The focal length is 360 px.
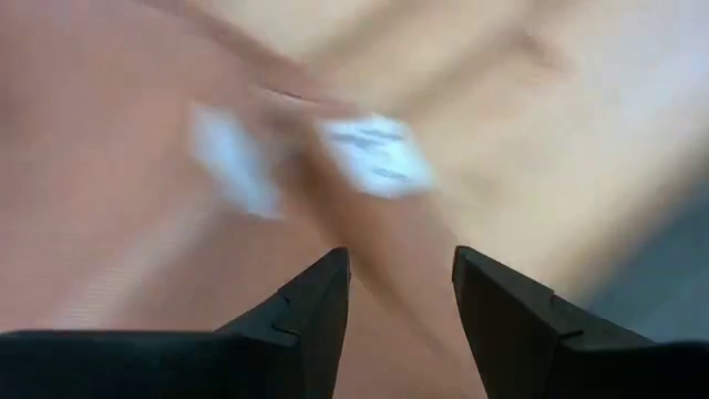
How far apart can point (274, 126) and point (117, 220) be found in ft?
0.30

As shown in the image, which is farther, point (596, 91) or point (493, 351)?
point (596, 91)

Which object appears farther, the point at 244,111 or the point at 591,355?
the point at 244,111

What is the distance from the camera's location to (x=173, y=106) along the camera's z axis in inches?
7.30

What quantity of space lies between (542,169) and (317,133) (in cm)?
11.5

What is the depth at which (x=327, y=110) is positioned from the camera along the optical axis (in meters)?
0.18

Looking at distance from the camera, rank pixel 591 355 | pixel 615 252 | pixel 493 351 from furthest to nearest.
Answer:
1. pixel 615 252
2. pixel 493 351
3. pixel 591 355

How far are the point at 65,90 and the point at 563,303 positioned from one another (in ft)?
0.79

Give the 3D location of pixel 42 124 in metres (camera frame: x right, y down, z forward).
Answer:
(-0.165, -0.041, 0.186)

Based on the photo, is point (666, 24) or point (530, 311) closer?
point (530, 311)

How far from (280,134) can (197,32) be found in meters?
0.07

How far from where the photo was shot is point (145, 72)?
187 mm

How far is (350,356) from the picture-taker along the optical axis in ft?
0.56

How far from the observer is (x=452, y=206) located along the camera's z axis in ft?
0.58

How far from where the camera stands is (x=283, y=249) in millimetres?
177

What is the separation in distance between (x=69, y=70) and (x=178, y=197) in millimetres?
92

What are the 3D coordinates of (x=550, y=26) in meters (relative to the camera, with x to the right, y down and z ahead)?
(0.101, -0.093, 0.187)

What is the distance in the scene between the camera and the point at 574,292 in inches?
6.82

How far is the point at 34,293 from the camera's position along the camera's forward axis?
0.581ft

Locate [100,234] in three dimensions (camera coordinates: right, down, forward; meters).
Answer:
(-0.130, 0.016, 0.180)

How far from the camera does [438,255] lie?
0.577 ft

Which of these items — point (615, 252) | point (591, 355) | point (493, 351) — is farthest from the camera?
point (615, 252)

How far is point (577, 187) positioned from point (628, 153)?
0.106 ft
